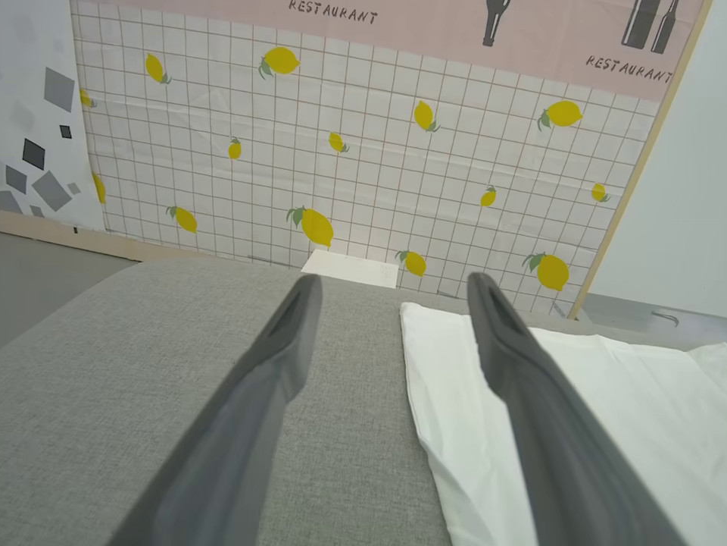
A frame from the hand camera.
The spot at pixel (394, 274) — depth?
roughly 91 cm
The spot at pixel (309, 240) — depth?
roughly 96 cm
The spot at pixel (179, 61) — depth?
roughly 79 cm
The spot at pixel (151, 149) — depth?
roughly 90 cm
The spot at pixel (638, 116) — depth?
roughly 72 cm
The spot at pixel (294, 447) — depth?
roughly 24 cm
